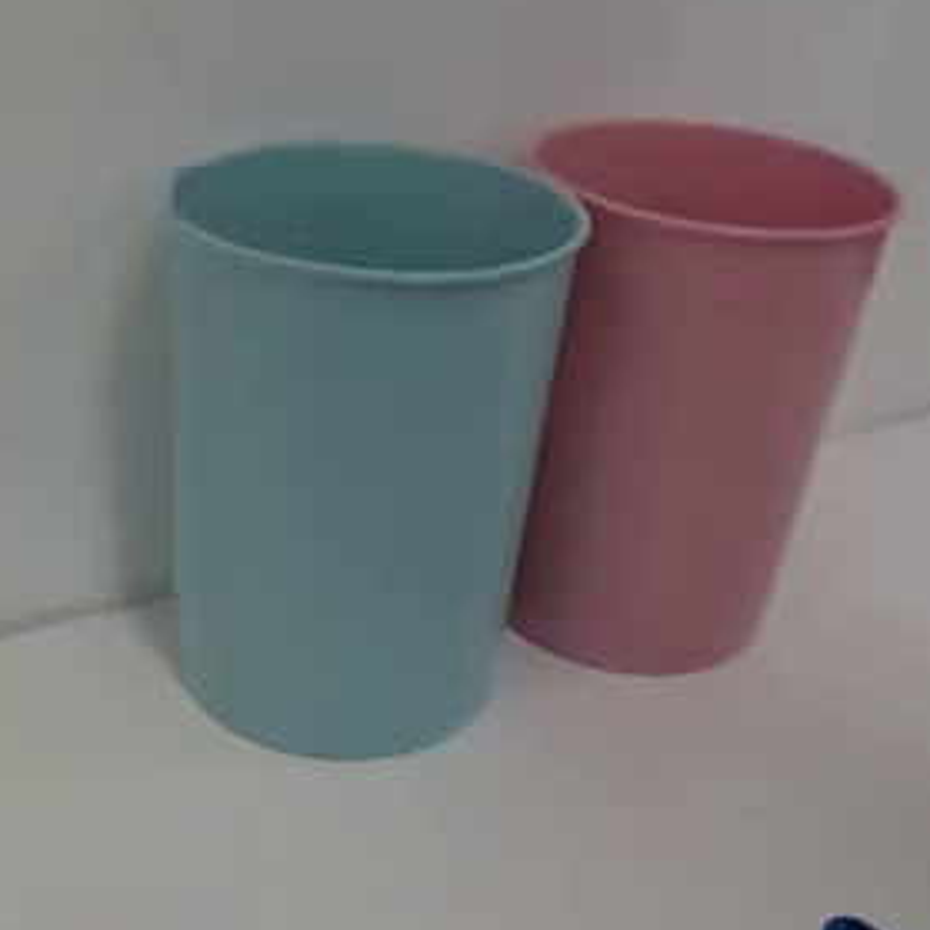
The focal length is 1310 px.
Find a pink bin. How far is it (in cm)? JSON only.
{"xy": [708, 321], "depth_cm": 50.2}
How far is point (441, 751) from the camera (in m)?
0.540
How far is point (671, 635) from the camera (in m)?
0.583
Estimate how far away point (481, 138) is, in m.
0.600
